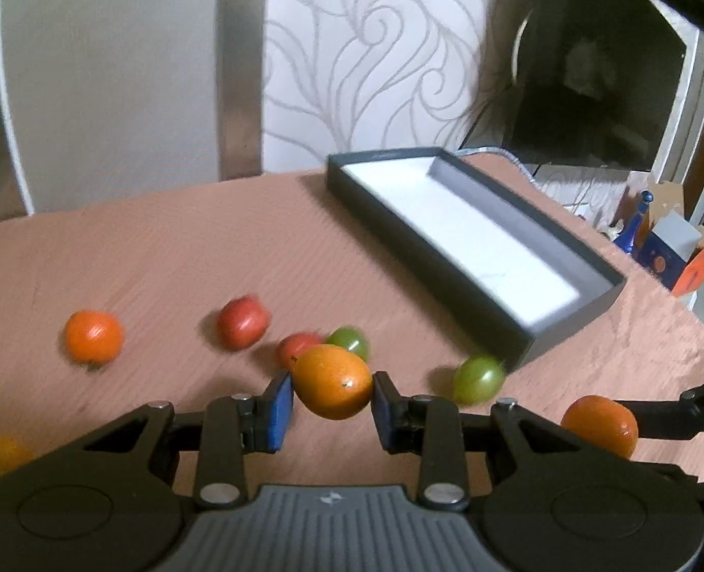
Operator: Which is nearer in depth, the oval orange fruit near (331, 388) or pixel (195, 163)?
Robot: the oval orange fruit near (331, 388)
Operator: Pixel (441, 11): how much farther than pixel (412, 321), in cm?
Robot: about 21.3 centimeters
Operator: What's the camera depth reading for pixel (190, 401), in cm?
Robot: about 20.7 centimeters
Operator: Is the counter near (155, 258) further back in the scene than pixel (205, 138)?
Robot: nope
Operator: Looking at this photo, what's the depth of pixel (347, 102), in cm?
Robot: about 55.0 centimeters
